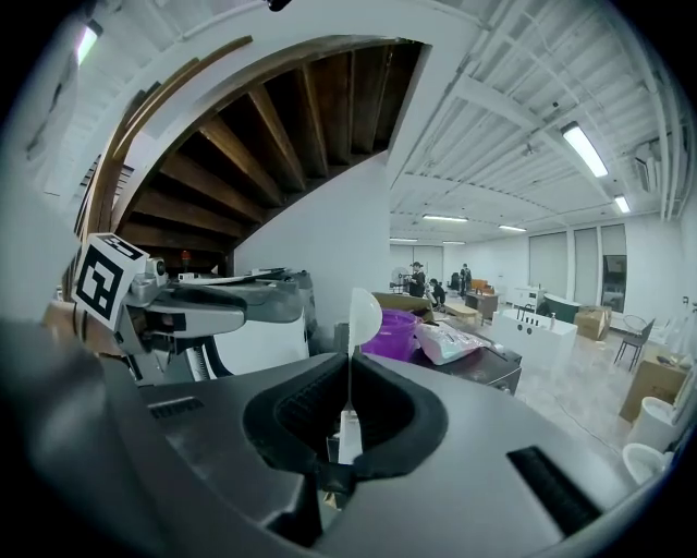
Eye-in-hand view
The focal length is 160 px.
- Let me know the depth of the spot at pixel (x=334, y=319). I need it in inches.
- 71.6 in.
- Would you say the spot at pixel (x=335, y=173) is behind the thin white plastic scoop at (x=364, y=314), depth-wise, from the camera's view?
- Yes.
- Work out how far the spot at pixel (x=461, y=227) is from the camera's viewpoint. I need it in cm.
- 418.9 cm.
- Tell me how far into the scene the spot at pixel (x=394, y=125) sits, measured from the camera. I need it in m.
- 1.328 m.
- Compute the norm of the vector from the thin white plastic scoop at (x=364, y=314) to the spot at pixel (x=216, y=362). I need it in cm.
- 56.0 cm.
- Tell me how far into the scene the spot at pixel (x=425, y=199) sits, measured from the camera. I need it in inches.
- 130.1 in.
